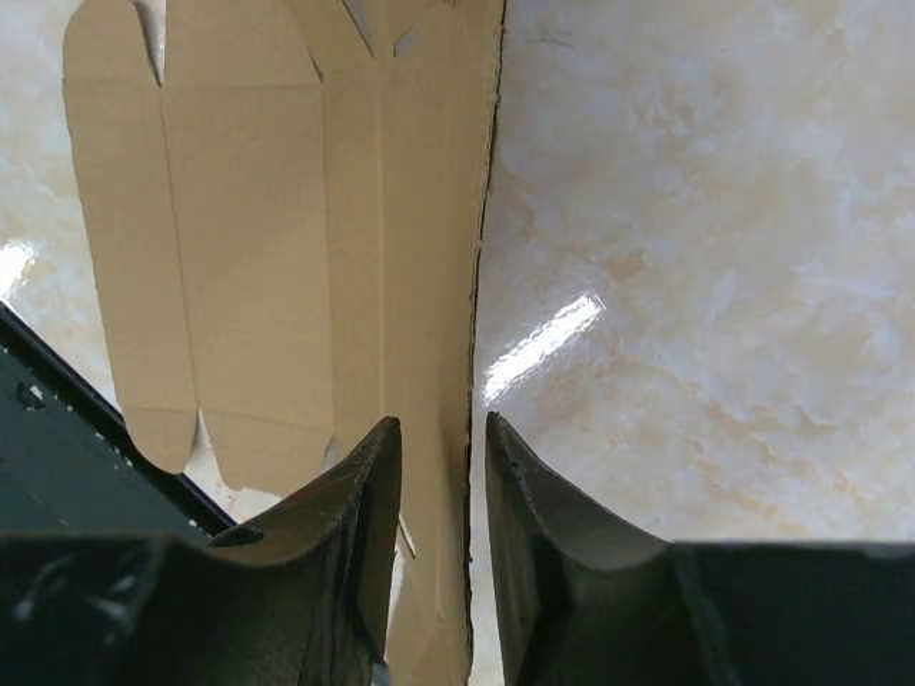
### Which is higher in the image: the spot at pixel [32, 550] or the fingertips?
the fingertips

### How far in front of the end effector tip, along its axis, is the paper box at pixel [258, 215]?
approximately 15.6 centimetres

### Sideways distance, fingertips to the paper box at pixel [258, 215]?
9.8 centimetres left

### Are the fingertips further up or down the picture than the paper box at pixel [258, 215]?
down

